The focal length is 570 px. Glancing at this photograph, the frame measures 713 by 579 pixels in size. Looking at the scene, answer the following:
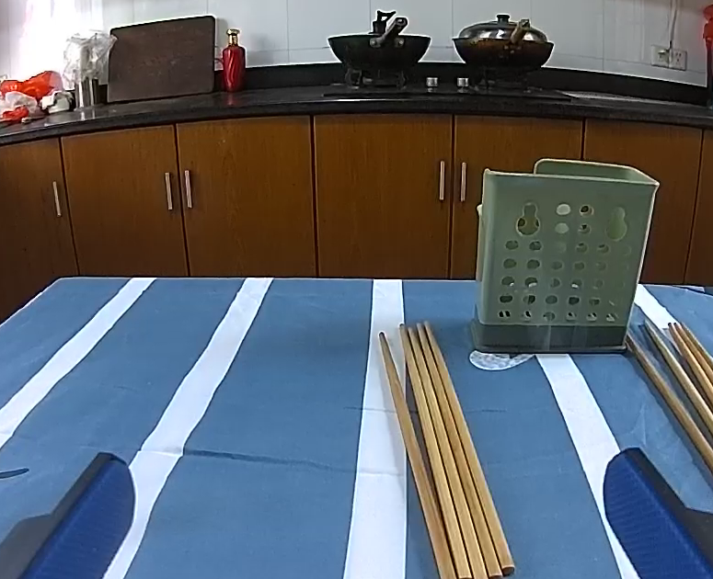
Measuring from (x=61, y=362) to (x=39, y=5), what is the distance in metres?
2.12

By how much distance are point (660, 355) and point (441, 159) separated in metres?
1.15

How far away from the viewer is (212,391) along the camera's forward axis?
0.38m

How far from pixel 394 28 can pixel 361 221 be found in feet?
1.80

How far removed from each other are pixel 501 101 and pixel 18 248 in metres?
1.53

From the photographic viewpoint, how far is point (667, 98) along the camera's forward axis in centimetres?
191.0

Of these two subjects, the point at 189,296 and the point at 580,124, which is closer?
the point at 189,296

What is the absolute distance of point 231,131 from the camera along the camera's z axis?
1.47 m

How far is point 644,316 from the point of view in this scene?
0.48 metres

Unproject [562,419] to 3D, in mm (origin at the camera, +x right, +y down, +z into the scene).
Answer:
(133, 84, 343)

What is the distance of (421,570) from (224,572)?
91 millimetres

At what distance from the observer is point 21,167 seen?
148.9 centimetres

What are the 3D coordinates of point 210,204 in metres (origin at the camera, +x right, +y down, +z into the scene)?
(-0.410, -0.239, 1.538)

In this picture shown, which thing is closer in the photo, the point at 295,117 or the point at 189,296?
the point at 189,296

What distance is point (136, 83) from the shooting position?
1868mm

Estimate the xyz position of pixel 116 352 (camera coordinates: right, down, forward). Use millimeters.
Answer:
(-198, 51, 435)

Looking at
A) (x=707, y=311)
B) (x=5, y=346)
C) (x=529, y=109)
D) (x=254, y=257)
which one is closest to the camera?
(x=5, y=346)

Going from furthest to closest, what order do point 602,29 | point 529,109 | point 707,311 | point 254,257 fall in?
point 602,29
point 254,257
point 529,109
point 707,311

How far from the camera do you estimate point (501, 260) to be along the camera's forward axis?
0.41 m

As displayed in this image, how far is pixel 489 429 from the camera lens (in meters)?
0.34

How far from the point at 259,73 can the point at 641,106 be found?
1.30 metres

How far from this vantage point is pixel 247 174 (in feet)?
4.95
